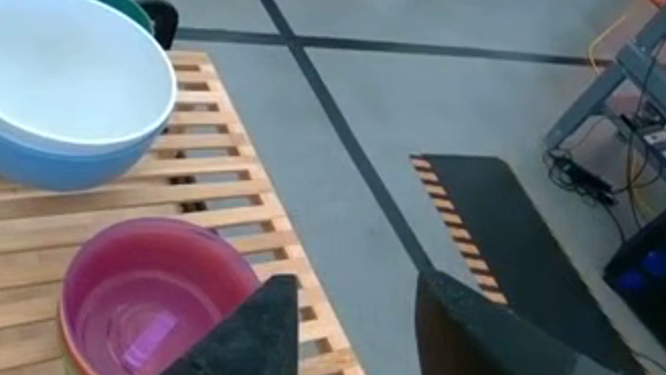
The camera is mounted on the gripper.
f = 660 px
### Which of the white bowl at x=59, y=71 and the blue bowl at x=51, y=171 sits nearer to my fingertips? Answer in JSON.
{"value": "blue bowl"}

